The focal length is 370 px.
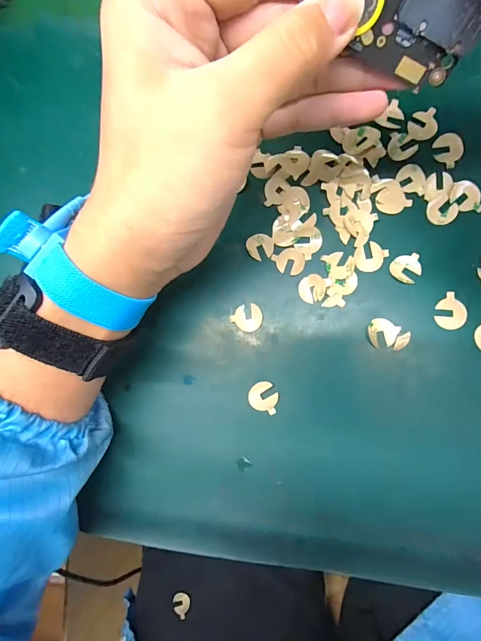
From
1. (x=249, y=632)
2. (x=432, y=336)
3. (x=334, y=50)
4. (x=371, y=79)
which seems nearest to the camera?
(x=334, y=50)

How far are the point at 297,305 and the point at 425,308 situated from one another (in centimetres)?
7.4

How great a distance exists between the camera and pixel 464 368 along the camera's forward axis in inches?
8.22

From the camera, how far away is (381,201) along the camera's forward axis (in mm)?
222

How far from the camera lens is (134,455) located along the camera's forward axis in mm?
233

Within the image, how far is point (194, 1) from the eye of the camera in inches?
5.03

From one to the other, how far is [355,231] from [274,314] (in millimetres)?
71

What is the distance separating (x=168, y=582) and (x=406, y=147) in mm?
447

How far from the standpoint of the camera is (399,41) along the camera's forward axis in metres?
0.140

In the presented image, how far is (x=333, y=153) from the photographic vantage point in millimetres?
232

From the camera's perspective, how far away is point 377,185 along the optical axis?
22.4cm

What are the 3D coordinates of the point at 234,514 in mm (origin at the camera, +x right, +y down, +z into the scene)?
(-3, 114, 215)

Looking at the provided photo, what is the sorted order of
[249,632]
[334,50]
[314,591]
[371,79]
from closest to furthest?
[334,50] → [371,79] → [249,632] → [314,591]

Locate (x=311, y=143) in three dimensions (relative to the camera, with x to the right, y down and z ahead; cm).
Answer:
(4.5, -11.4, 23.4)

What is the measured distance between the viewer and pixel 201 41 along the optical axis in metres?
0.135

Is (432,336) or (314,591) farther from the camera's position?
(314,591)

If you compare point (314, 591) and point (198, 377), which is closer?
point (198, 377)

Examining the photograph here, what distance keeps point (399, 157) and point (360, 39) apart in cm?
10.0

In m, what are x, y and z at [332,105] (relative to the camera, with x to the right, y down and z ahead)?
(0.041, -0.095, 0.162)

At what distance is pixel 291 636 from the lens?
0.364m

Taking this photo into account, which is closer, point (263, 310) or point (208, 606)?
point (263, 310)

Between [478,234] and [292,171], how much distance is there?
0.117 metres

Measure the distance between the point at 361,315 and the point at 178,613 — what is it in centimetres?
35.3
